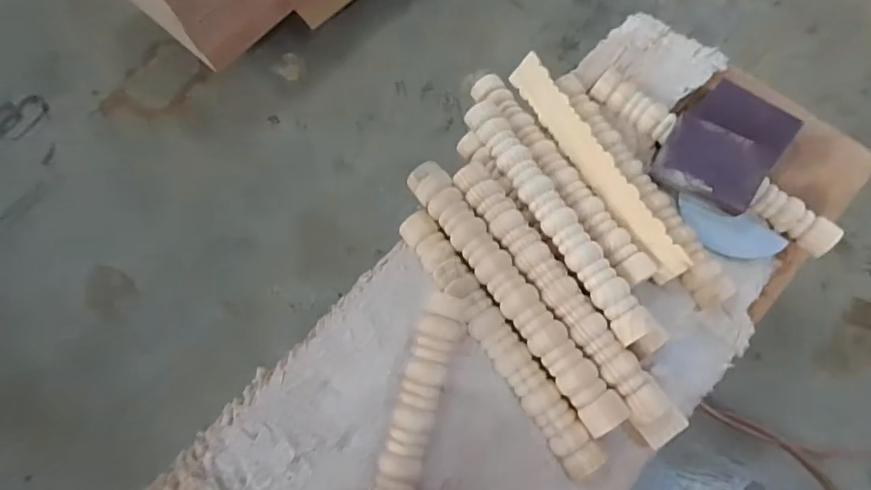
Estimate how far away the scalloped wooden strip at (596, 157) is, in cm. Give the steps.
Endpoints: (518, 65), (677, 276)
Physical size ≈ 27.2 cm
Apparent size = sqrt((677 - 518)^2 + (276 - 65)^2) = 264 px
Focal length ≈ 500 px
Distance = focal length * physical size / apparent size = 500 * 27.2 / 264 = 51.5 cm
